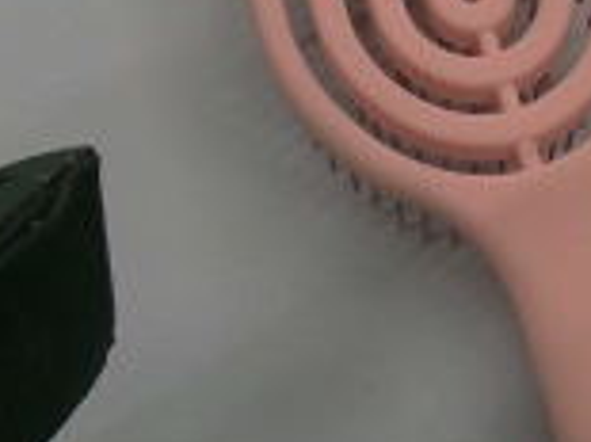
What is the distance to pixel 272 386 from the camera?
0.482 ft

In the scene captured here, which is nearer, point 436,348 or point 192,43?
point 436,348

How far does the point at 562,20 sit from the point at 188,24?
0.263 ft

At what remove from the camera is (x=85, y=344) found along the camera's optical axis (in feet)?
0.295

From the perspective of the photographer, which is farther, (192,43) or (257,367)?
(192,43)

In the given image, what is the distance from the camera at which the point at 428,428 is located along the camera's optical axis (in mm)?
142

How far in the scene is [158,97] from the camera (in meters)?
0.169

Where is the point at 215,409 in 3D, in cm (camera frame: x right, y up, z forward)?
(-1.3, -3.1, 14.7)

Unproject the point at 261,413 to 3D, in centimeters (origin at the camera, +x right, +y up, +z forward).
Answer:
(-0.5, -3.2, 14.6)

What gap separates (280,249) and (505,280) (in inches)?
1.76

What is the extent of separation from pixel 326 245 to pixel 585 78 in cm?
5.6

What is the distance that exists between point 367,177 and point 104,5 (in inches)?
3.11

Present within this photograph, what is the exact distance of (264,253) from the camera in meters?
0.155

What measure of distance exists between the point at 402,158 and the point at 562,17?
3.5 cm

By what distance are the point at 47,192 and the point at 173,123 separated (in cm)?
8.5

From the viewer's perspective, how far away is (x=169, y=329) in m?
0.152

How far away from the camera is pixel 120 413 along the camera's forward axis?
0.148 metres

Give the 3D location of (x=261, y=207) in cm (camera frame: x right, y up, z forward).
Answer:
(-0.6, 0.3, 15.8)

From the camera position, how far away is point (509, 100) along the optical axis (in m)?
0.129

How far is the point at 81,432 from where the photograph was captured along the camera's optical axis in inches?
5.81
